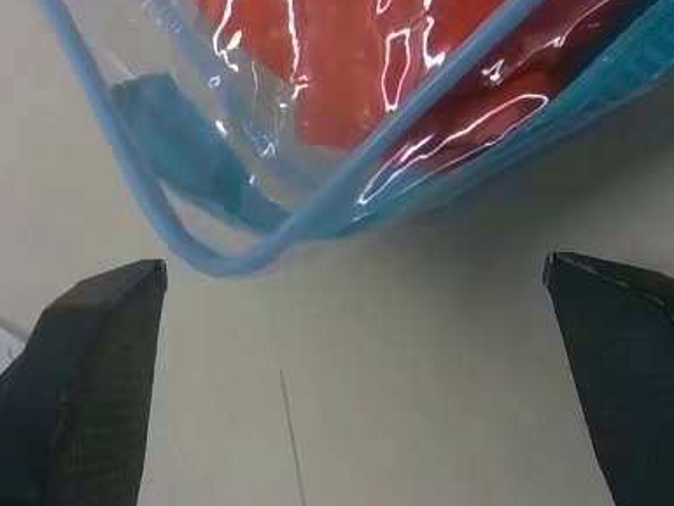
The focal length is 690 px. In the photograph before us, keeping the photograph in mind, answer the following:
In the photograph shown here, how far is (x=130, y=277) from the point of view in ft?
0.29

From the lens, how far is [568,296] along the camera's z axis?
98mm

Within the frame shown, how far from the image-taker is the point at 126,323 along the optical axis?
0.08 metres

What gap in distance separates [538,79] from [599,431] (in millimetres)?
46

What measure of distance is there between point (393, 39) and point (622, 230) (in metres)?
0.05

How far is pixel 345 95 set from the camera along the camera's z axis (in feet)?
0.36

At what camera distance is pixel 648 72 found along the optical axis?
87mm

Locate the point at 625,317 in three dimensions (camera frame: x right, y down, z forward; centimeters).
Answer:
(3.4, 0.8, 8.4)

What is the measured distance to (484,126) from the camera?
0.09m

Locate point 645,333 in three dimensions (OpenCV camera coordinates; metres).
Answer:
(0.034, 0.009, 0.079)

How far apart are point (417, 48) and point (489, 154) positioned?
0.02 m

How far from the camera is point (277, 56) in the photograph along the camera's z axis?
0.408ft

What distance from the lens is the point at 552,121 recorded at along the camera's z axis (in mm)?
95

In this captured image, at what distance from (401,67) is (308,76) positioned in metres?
0.02

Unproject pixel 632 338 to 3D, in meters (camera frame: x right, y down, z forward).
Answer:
(0.034, 0.010, 0.082)

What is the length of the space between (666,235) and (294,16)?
0.07 metres

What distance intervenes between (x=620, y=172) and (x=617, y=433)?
4.2 centimetres

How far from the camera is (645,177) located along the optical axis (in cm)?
10.7
